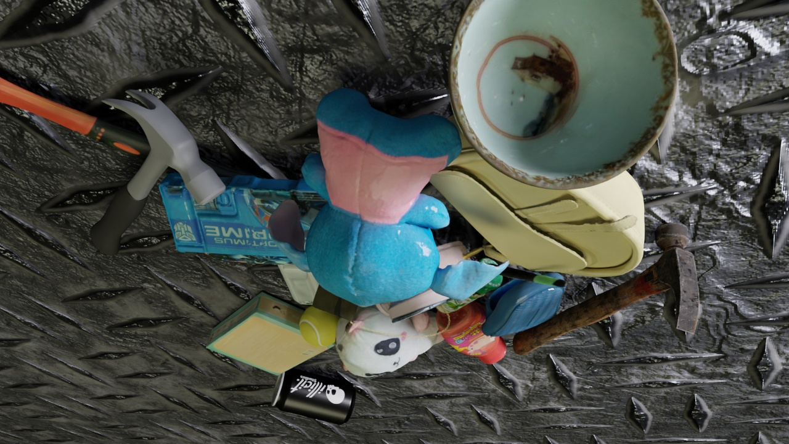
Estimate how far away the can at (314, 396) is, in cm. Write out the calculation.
Edge pixels: (275, 386), (354, 404)
Real span: about 15.4 cm
Span in the image = sqrt((354 - 275)^2 + (404 - 386)^2) = 81 px
Focal length: about 570 px
Distance = focal length * real span / span in the image = 570 * 15.4 / 81 = 108.4 cm
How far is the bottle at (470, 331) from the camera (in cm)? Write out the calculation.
Edge pixels: (458, 309), (491, 364)
Real span: about 9.4 cm
Span in the image = sqrt((491 - 458)^2 + (364 - 309)^2) = 64 px
Distance = focal length * real span / span in the image = 570 * 9.4 / 64 = 83.7 cm
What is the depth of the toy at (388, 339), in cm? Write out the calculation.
Edge pixels: (337, 354), (436, 319)
Real span: about 15.3 cm
Span in the image = sqrt((436 - 337)^2 + (354 - 319)^2) = 105 px
Distance = focal length * real span / span in the image = 570 * 15.3 / 105 = 83.1 cm
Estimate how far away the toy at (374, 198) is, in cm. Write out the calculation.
Edge pixels: (294, 264), (507, 264)
Real span: about 18.7 cm
Span in the image = 507 - 294 = 213 px
Distance = focal length * real span / span in the image = 570 * 18.7 / 213 = 50.0 cm
